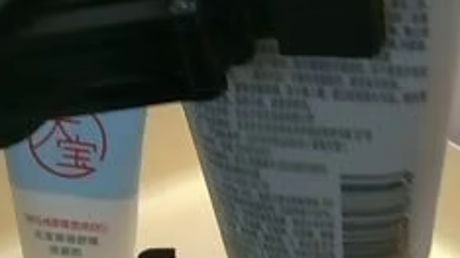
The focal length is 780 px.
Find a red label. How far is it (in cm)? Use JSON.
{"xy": [69, 146], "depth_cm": 36.8}
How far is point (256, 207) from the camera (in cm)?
17.2
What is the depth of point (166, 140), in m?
0.561
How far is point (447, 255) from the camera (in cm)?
52.4
